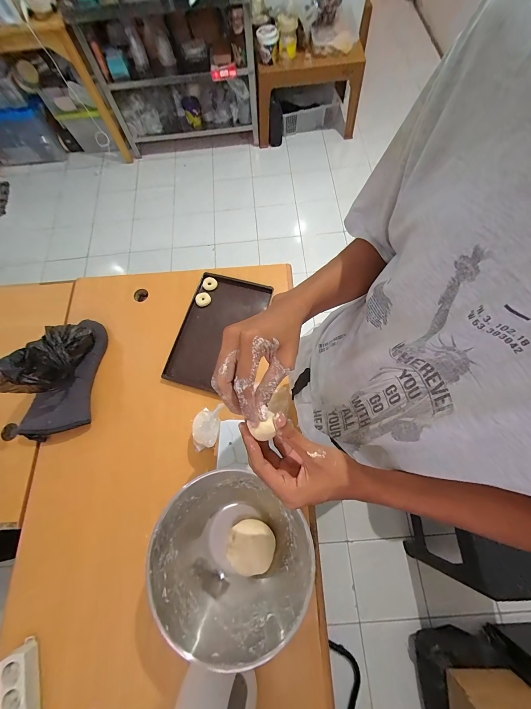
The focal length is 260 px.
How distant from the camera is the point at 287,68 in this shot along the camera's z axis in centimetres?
173.8

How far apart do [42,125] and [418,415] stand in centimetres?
256.8

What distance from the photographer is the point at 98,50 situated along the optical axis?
1.382 metres

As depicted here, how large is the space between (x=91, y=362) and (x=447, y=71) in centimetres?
87.1

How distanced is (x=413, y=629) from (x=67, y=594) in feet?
4.250

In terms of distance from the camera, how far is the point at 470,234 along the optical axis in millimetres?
188

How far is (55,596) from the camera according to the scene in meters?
0.632

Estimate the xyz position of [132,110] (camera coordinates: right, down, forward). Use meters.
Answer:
(-0.851, -1.565, 1.700)

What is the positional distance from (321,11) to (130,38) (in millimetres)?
1198

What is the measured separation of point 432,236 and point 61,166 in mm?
2563

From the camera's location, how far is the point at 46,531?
0.670 m

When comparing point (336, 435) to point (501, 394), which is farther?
point (336, 435)

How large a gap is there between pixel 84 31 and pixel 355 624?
3.044 meters

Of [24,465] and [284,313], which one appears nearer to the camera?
[284,313]

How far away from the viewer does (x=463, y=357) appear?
215 mm

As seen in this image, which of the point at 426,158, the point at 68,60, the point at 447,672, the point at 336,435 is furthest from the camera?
the point at 68,60

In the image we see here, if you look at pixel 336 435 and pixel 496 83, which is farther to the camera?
pixel 336 435

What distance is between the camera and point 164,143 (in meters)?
1.914

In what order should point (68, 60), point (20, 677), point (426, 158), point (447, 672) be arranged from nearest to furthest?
point (426, 158)
point (20, 677)
point (447, 672)
point (68, 60)

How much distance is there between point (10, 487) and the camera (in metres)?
0.687

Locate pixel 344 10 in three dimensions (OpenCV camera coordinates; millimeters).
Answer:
(512, -2230, 1717)

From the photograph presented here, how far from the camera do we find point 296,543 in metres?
0.478

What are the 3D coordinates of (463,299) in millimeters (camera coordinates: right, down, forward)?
(149, -41, 200)
